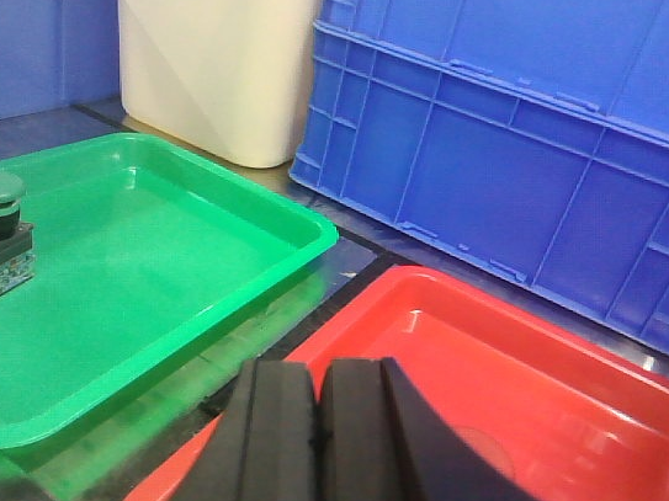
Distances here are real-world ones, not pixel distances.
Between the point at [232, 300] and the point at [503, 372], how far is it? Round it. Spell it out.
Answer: Twenty centimetres.
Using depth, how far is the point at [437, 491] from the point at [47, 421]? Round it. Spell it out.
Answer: Twenty-eight centimetres.
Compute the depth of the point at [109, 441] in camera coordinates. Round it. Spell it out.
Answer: Thirty-three centimetres.
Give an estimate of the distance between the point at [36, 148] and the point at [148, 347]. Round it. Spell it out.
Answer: Thirty-six centimetres.
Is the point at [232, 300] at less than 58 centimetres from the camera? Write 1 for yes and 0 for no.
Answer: 1
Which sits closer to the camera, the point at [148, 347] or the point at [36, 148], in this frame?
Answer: The point at [148, 347].
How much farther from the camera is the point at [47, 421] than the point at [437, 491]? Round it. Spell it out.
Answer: Twenty-two centimetres.
